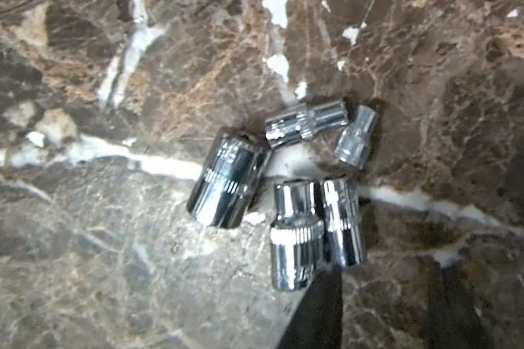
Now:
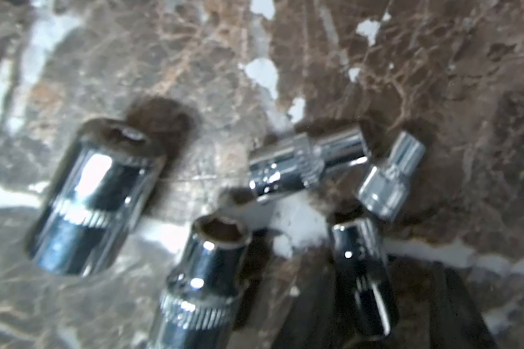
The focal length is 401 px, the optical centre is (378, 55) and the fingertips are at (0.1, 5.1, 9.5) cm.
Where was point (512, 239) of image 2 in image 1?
[459, 189]
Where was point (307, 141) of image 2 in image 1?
[306, 107]
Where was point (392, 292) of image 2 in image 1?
[365, 227]
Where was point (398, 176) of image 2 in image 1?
[361, 136]
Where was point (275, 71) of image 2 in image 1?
[287, 63]
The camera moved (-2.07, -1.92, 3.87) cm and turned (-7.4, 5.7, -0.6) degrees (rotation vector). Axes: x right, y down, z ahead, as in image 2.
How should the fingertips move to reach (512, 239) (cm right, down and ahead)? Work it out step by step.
Same point in image 1: (459, 189)
Lens distortion: small
Without the rotation = (459, 189) rotated by (7.4, -5.7, 0.6) degrees = (415, 133)
Parallax in y = 133 - 239 = -106 px
Pixels from centre = 133 - 55 = 78 px
Depth = (focal length * move down - pixels from centre * move ahead) / parallax = (401 * (-1.92) - 78 * 3.87) / (-106) = (-769.92 - 301.86) / (-106) = -1071.78 / (-106) = 10.1 cm
Right of the camera ≈ 3.4 cm
Down from the camera ≈ 4.3 cm
Offset = (right, down, depth) - fingertips = (3.4, 4.3, 10.1) - (0.1, 5.1, 9.5) = (3.3, -0.8, 0.6) cm
Between the fingers? maybe
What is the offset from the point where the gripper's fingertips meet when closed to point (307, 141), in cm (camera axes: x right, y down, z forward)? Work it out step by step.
Same point in image 1: (306, 107)
Lens distortion: small
Without the rotation = (306, 107) rotated by (7.4, -5.7, 0.6) degrees = (264, 54)
Parallax in y = 54 - 141 = -87 px
Pixels from centre = 54 - 55 = -1 px
Depth = (focal length * move down - pixels from centre * move ahead) / parallax = (401 * (-1.92) - (-1) * 3.87) / (-87) = (-769.92 - (-3.87)) / (-87) = -766.05 / (-87) = 8.8 cm
Right of the camera = (x - centre x) * depth / focal length = (307 - 378) * 8.8 / 401 = -1.6 cm
Down from the camera = (y - centre y) * depth / focal length = (141 - 55) * 8.8 / 401 = 1.9 cm
Offset = (right, down, depth) - fingertips = (-1.6, 1.9, 8.8) - (0.1, 5.1, 9.5) = (-1.7, -3.2, -0.7) cm
Between the fingers? no
